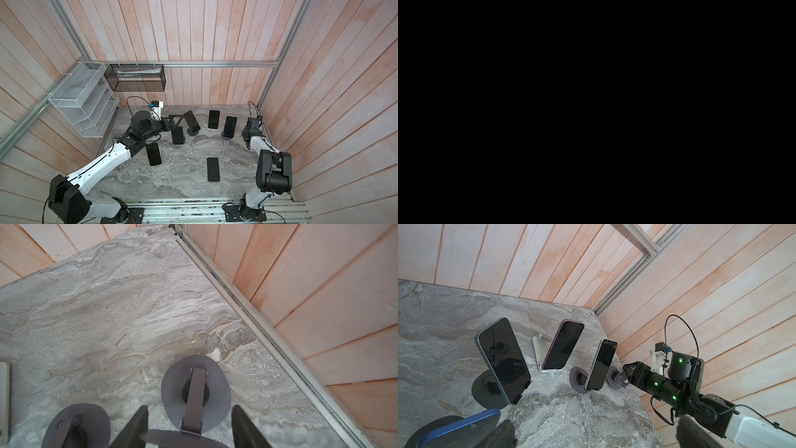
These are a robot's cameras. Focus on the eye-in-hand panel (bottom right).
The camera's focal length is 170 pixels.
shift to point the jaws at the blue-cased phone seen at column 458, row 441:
14.6 centimeters left, 9.0 centimeters down
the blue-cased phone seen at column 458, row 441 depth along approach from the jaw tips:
5.1 centimeters
